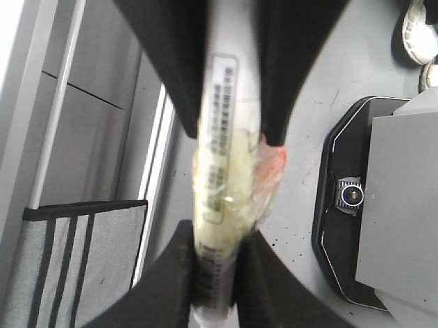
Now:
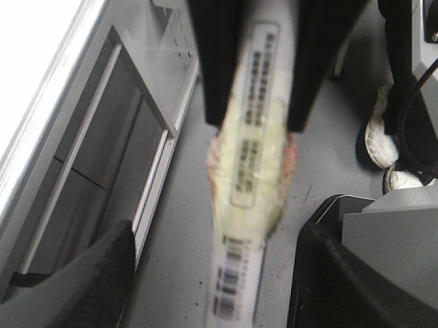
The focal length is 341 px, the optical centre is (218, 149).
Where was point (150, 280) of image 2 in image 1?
[179, 191]
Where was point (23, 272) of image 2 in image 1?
[34, 206]
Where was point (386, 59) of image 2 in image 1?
out of view
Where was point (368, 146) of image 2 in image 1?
[406, 40]
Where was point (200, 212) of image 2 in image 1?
hidden
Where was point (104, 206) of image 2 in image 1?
[126, 125]
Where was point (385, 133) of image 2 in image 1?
[426, 23]
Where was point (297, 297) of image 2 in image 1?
[322, 201]
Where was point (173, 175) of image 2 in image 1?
hidden
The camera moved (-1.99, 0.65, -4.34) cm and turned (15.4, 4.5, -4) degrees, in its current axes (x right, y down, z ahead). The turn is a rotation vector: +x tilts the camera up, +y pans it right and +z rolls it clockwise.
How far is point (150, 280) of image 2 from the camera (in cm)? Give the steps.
Match in image 1: (179, 191)
Lens distortion: small
With the camera's turn undone = (179, 191) rotated by (-15.4, -4.5, 4) degrees = (141, 287)
Parallax in x = 141 − 150 = -9 px, too small to triangulate
Estimated depth ≈ 99.7 cm
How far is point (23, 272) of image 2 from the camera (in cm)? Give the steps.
Match in image 1: (34, 206)
Lens distortion: small
With the camera's turn undone = (34, 206) rotated by (-15.4, -4.5, 4) degrees = (-27, 296)
Parallax in x = -27 − 23 = -50 px
Pixels from centre = -27 − 218 = -245 px
Depth = (focal length × move right − pixels from centre × move ahead) / parallax = (341 × (-1.99) − (-245) × (-4.34)) / (-50) = (-678.59 − 1063.3) / (-50) = -1741.89 / (-50) = 34.8 cm
